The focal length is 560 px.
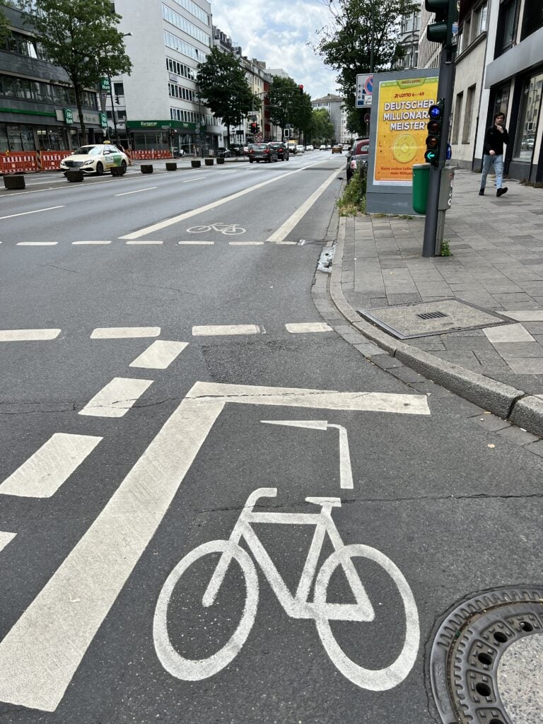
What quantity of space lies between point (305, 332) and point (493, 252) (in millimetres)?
4806

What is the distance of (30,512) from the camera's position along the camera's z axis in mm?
3027

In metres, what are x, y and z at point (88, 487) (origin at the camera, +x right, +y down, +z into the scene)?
(-1.06, 0.72, 3.25)

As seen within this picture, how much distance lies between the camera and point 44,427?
157 inches

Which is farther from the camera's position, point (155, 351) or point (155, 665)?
point (155, 351)

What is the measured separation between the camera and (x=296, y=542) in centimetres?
277

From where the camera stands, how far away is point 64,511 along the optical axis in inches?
119

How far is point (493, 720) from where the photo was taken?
1902 millimetres

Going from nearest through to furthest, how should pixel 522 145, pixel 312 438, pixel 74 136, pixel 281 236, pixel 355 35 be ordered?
pixel 312 438 → pixel 281 236 → pixel 522 145 → pixel 355 35 → pixel 74 136

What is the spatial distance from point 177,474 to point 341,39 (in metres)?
44.4

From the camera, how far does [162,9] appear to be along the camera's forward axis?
76625 millimetres

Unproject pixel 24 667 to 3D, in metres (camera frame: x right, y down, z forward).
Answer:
(-0.92, 1.14, 2.10)

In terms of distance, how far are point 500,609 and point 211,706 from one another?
1.25 m

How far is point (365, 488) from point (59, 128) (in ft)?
213

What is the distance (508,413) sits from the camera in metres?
4.06

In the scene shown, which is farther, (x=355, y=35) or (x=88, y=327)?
(x=355, y=35)

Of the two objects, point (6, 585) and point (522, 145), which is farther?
point (522, 145)

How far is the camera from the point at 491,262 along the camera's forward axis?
8.45 metres

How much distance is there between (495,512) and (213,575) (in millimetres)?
1538

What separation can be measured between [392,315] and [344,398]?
2045 millimetres

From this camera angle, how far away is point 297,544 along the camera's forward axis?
2.75 metres

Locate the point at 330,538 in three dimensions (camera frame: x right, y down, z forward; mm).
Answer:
(293, 875, 2793)

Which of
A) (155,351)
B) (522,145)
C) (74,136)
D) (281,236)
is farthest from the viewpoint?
(74,136)
